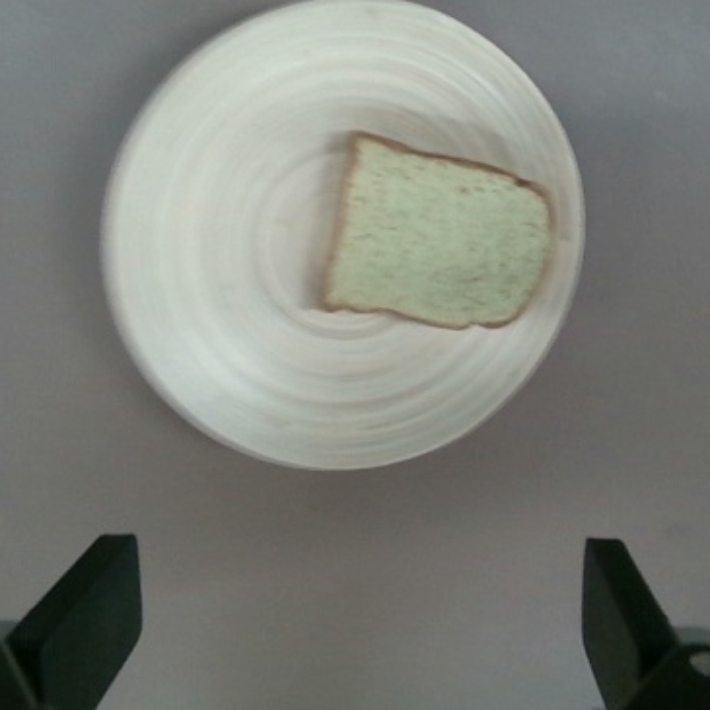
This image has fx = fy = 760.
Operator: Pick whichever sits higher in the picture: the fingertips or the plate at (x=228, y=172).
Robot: The plate at (x=228, y=172).
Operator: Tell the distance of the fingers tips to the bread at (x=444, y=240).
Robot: 0.339m.
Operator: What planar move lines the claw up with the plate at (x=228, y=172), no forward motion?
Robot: 0.099m to the left; 0.112m up.
